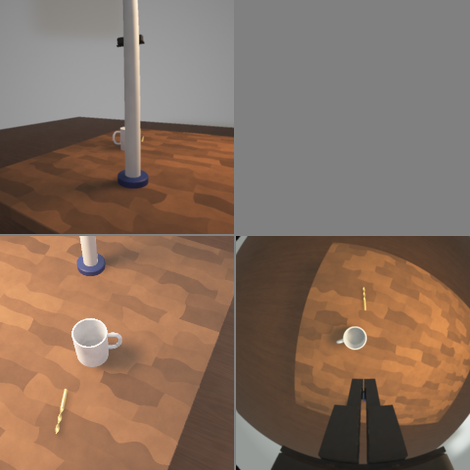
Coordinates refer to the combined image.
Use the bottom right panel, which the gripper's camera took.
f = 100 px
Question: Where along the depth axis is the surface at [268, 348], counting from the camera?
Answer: Roughly 115.1 cm.

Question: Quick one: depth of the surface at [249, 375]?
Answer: About 132.7 cm from the camera.

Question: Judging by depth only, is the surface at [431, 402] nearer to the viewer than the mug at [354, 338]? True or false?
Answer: false

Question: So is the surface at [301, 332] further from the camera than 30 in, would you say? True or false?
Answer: false

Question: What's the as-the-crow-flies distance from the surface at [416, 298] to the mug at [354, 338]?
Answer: Estimated: 37.2 cm.

